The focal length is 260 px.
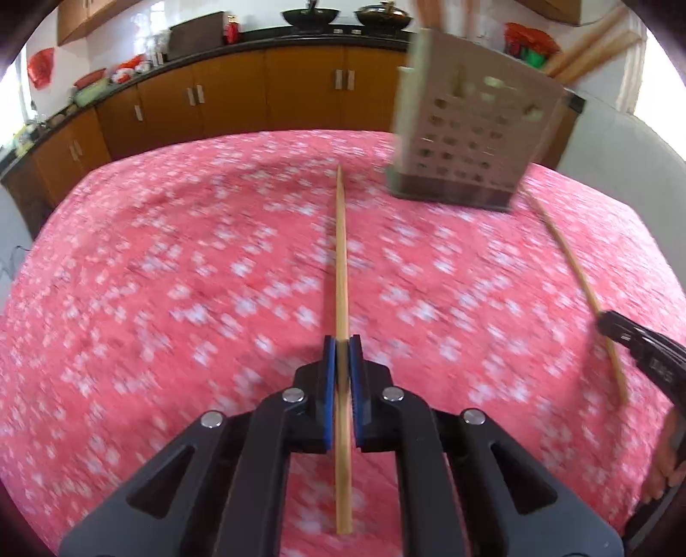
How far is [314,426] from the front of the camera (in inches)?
2.59

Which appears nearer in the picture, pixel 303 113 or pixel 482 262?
pixel 482 262

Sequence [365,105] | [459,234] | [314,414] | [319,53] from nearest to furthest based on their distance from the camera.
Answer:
[314,414]
[459,234]
[319,53]
[365,105]

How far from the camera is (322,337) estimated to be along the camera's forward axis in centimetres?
12.8

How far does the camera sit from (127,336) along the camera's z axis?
0.377ft

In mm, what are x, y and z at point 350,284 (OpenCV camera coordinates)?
(5, 2, 148)

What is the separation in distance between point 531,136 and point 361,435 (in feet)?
0.749

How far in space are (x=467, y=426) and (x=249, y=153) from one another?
11.24 inches

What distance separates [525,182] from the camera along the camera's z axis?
25.9 cm

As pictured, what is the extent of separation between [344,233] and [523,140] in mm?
165

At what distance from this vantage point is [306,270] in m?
0.153

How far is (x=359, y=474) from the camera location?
0.291 feet

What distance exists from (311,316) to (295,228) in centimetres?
6.9

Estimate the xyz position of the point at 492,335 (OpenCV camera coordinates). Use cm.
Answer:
(8.6, 3.2, 13.0)

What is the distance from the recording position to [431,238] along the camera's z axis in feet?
0.572

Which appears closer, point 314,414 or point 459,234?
point 314,414

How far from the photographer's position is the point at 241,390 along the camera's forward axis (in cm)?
10.8

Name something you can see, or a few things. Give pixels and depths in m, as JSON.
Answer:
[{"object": "perforated beige utensil holder", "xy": [472, 142], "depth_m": 0.160}, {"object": "red flowered tablecloth", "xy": [172, 279], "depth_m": 0.142}]
